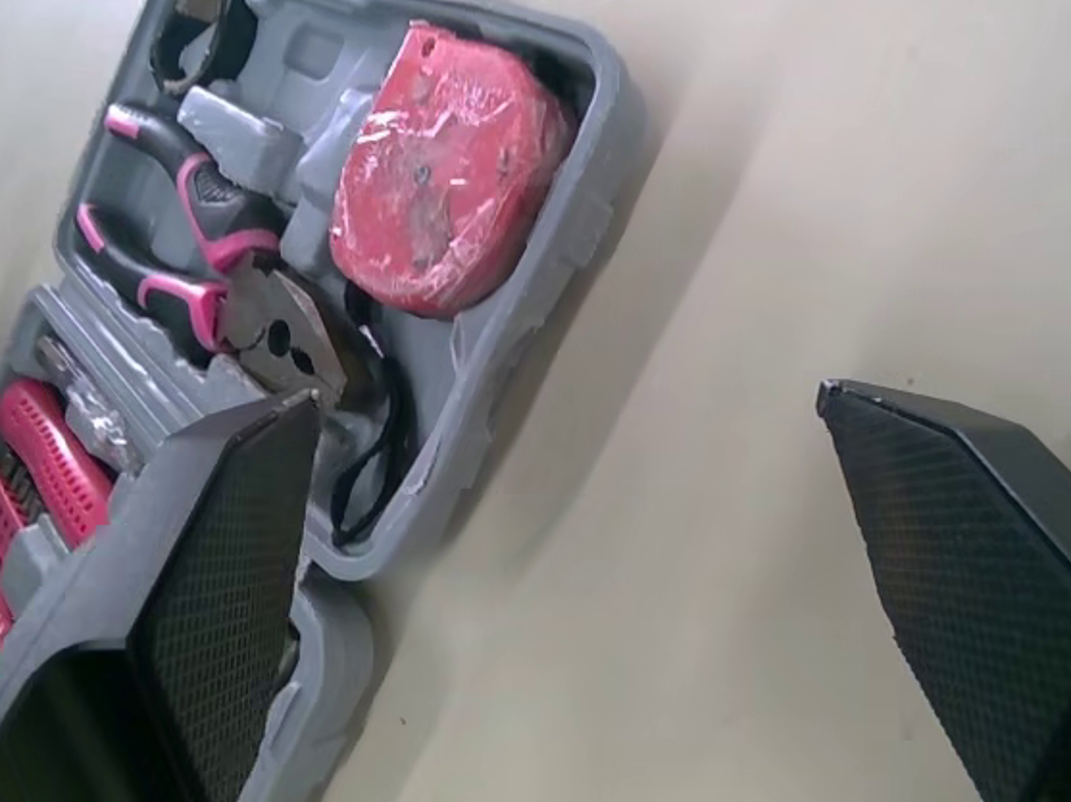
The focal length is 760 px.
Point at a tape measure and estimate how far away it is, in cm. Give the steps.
Pixel: (441, 168)
Endpoints: (386, 305), (506, 51)
Apparent size = √((506 - 386)² + (305 - 51)²) = 281 px
Physical size ≈ 5.5 cm
Distance from the camera = focal length · physical size / apparent size = 760 · 5.5 / 281 = 14.9 cm
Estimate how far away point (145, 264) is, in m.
0.232
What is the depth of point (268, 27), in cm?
23.0
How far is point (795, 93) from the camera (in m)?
0.136
